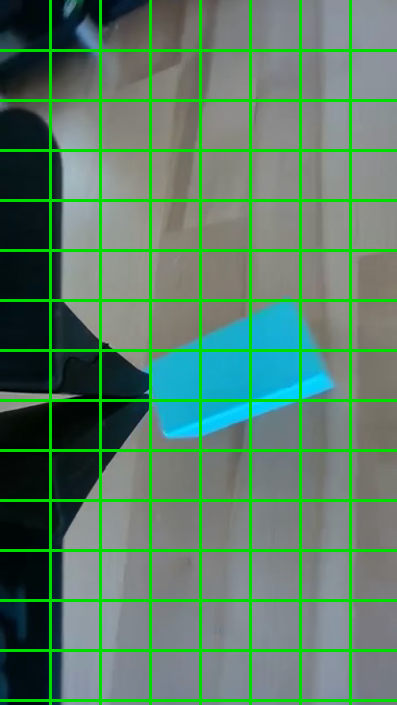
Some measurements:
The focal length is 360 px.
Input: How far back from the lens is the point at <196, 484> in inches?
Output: 6.0 in
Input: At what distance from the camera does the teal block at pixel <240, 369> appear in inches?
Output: 4.6 in
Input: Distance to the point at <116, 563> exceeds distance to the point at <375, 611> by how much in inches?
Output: 1.7 in
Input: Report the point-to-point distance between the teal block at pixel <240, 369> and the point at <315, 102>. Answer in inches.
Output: 5.4 in
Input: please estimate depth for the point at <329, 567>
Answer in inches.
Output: 4.9 in
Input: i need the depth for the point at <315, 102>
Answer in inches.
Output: 6.4 in
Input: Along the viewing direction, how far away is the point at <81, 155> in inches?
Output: 8.8 in
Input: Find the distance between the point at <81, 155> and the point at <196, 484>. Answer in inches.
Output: 8.2 in
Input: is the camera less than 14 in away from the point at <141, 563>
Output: yep
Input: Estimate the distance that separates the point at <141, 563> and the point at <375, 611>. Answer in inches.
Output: 3.6 in
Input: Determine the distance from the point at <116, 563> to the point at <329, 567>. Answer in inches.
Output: 3.6 in
